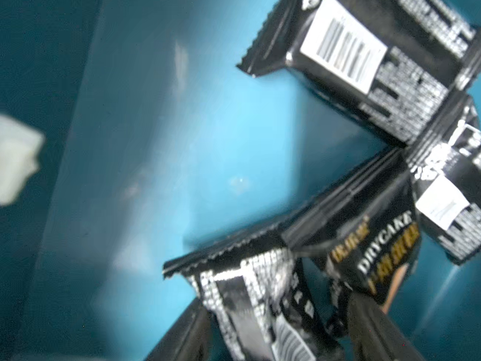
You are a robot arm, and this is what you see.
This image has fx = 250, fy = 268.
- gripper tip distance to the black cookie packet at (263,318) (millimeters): 8
